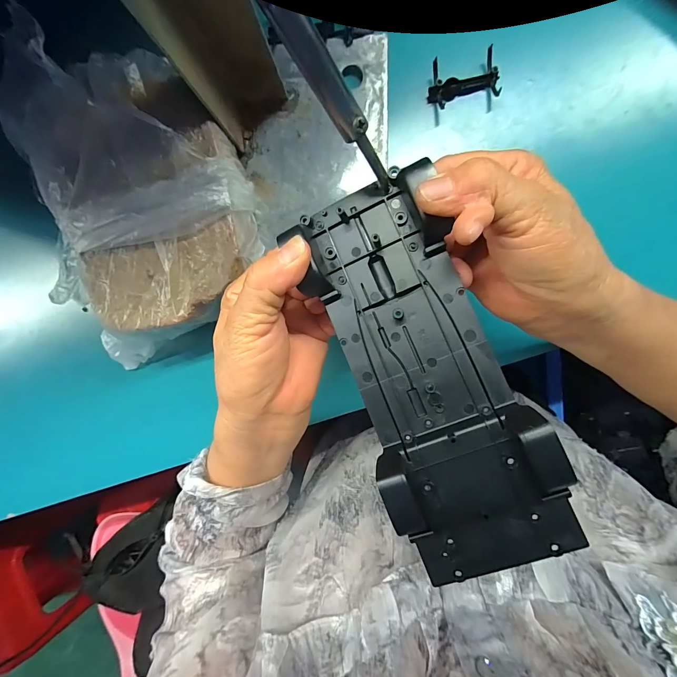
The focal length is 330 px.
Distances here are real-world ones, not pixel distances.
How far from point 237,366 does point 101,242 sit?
14.3cm

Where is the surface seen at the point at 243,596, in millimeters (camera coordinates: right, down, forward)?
(-67, 183, 234)

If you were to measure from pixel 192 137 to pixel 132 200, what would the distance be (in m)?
0.058

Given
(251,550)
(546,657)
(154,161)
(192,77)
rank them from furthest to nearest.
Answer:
(251,550) > (154,161) > (192,77) > (546,657)

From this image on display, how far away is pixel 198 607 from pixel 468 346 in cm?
26.1

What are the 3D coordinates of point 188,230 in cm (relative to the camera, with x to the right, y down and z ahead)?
(-10.1, -7.3, 22.2)

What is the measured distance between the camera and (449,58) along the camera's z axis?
255 mm

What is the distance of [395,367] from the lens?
17.1 cm

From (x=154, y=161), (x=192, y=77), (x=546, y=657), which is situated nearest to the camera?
(x=546, y=657)

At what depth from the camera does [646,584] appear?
163 millimetres

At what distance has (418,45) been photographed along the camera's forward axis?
0.846 ft

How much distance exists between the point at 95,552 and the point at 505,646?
718 mm

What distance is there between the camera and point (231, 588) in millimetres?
238

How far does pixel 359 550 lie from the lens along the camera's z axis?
0.715ft

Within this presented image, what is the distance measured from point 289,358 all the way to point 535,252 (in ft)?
0.444

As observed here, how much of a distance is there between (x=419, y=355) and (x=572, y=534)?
103 mm

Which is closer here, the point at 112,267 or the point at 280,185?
the point at 112,267

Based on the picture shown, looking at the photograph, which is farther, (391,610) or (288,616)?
(288,616)

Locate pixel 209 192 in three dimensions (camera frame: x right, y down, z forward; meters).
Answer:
(-0.084, -0.095, 0.216)

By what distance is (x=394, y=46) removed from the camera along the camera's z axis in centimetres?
25.7

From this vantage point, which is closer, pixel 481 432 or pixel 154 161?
pixel 481 432

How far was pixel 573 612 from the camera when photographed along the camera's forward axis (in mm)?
152

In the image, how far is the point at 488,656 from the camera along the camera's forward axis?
155 mm
